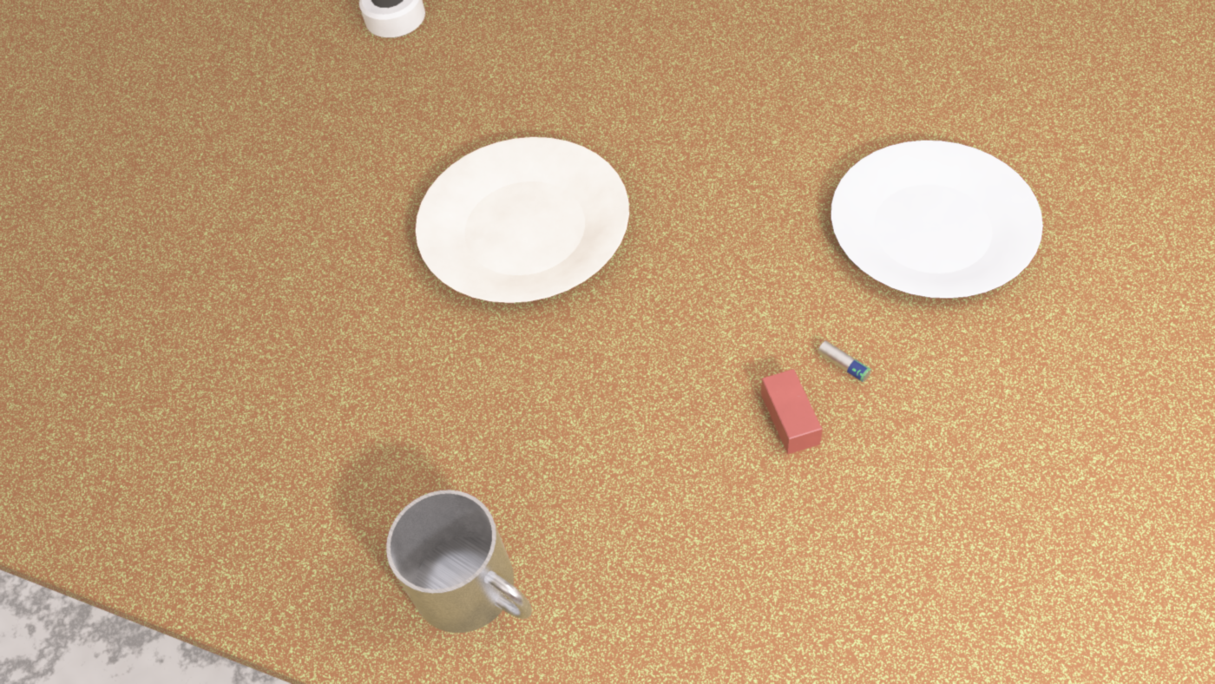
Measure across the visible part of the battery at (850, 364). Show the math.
Real size ~ 5.1 cm
Opposite edges: (820, 345), (867, 376)
Apparent size = sqrt((867 - 820)**2 + (376 - 345)**2) = 56 px
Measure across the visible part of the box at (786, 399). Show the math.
Real size ~ 7.1 cm
Opposite edges: (775, 374), (807, 447)
Apparent size = sqrt((807 - 775)**2 + (447 - 374)**2) = 80 px
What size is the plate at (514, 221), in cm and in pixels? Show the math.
Real size ~ 21.9 cm
Opposite edges: (417, 241), (628, 198)
Apparent size = sqrt((628 - 417)**2 + (241 - 198)**2) = 215 px
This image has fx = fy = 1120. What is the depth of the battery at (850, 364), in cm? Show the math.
Distance = focal length * real size / apparent size = 1120 * 5.1 / 56 = 102.0 cm
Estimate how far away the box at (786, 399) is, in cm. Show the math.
Distance = focal length * real size / apparent size = 1120 * 7.1 / 80 = 99.4 cm
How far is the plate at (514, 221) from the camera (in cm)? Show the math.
Distance = focal length * real size / apparent size = 1120 * 21.9 / 215 = 114.1 cm
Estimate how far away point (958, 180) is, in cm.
113.1
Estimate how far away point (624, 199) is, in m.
1.139
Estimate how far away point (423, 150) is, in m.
1.234
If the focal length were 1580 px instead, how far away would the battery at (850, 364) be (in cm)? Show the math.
Distance = focal length * real size / apparent size = 1580 * 5.1 / 56 = 143.9 cm
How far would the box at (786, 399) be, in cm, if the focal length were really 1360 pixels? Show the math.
Distance = focal length * real size / apparent size = 1360 * 7.1 / 80 = 120.7 cm
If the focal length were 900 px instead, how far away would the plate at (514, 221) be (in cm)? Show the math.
Distance = focal length * real size / apparent size = 900 * 21.9 / 215 = 91.7 cm
